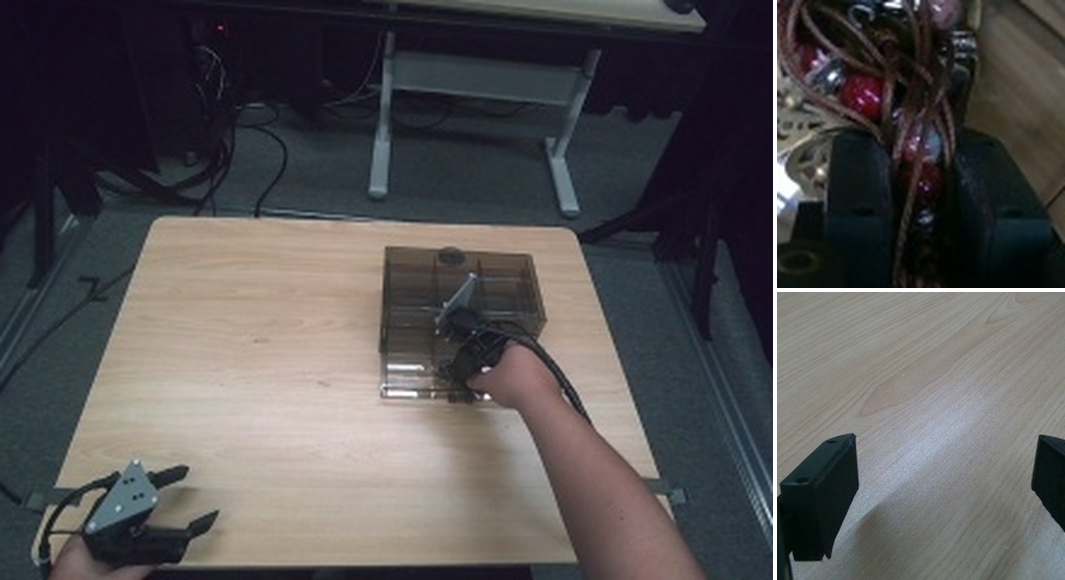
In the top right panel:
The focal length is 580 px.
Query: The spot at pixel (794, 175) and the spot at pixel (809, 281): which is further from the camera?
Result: the spot at pixel (794, 175)
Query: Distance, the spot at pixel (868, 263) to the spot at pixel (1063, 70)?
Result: 6.2 centimeters
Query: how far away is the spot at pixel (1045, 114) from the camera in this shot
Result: 11.8 centimeters
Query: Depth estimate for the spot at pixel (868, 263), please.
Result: 7.4 centimeters
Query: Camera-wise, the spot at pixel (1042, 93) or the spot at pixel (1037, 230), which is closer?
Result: the spot at pixel (1037, 230)
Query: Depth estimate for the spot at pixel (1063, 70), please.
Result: 11.6 centimeters
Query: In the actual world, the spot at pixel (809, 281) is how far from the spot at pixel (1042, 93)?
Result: 6.7 centimeters
